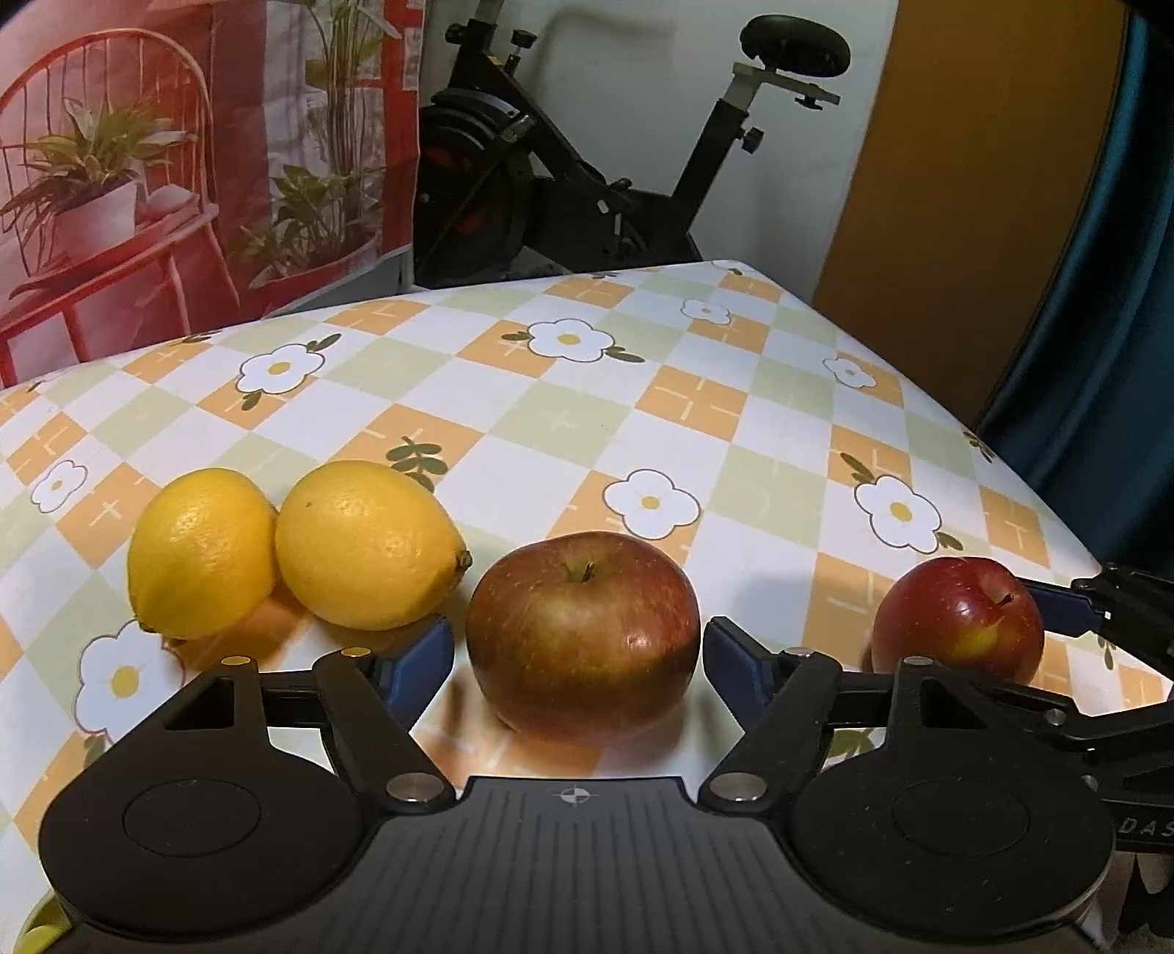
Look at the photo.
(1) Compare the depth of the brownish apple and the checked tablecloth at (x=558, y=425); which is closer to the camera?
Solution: the brownish apple
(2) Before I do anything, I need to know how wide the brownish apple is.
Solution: 0.060 m
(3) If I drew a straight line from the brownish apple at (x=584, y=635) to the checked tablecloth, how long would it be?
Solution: 0.166 m
